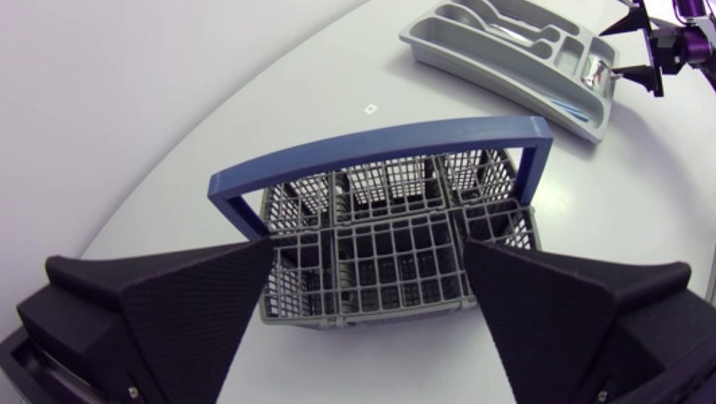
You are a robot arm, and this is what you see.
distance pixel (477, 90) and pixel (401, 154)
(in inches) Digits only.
14.1
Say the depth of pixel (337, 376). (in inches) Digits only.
11.6
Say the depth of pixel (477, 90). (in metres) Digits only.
0.428
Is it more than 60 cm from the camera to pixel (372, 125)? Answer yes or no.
no
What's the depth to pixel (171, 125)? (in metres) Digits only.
0.492
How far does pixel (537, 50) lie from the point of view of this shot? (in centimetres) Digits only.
41.1
